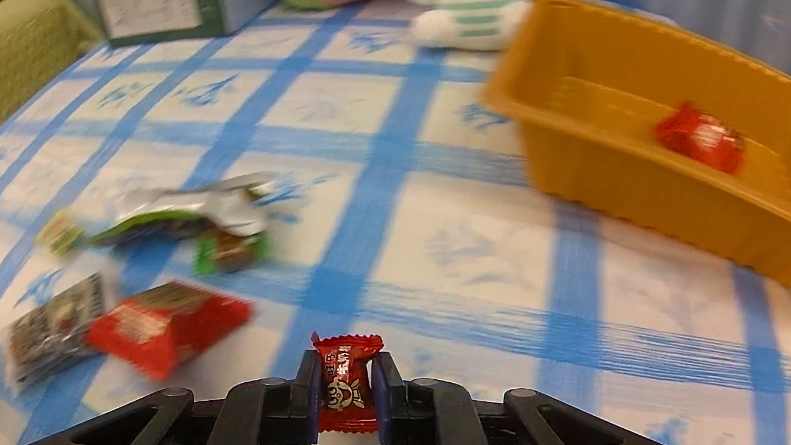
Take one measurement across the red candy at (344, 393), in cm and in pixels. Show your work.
Physical size ≈ 2.9 cm
Edges: (342, 432), (347, 335)
Size in the image = √((347 − 342)² + (432 − 335)²) = 97 px
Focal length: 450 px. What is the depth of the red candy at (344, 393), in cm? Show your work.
Depth = focal length × physical size / size in the image = 450 × 2.9 / 97 = 13.5 cm
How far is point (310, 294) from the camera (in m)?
0.221
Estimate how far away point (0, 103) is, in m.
0.858
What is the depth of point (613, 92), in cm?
30.5
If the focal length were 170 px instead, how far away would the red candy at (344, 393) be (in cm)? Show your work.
Depth = focal length × physical size / size in the image = 170 × 2.9 / 97 = 5.1 cm
